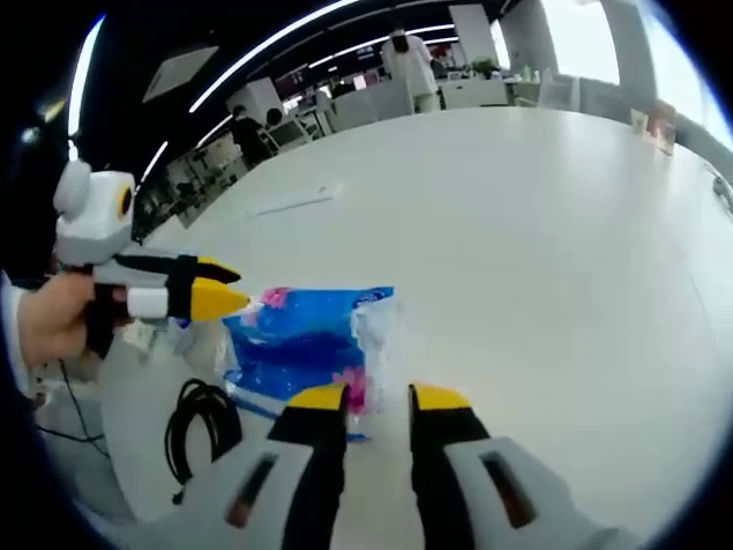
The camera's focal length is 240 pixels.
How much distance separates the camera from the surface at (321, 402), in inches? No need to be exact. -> About 4 in.
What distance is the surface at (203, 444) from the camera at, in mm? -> About 134 mm.
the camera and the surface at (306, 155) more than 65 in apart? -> No.
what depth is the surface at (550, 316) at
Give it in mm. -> About 123 mm.
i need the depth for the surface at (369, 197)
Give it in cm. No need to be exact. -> About 32 cm.
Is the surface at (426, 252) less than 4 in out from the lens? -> No.
